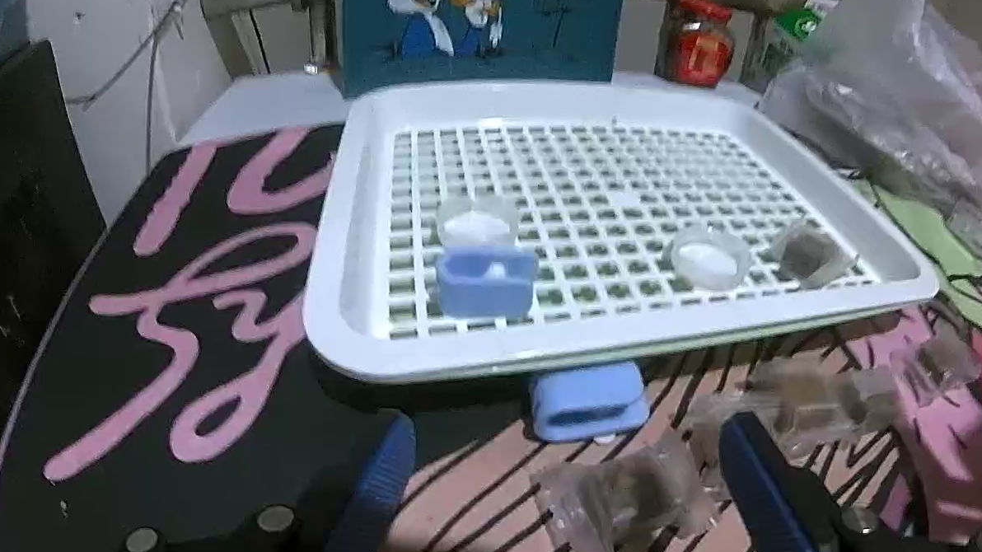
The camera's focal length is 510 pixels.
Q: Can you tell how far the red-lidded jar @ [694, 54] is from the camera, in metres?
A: ~0.514 m
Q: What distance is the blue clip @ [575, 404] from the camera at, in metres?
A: ~0.164 m
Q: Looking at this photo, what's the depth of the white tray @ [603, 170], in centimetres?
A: ~31.8 cm
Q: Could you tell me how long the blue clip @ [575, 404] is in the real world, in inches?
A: ~1.5 in
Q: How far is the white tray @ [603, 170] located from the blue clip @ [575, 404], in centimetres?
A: ~19.1 cm
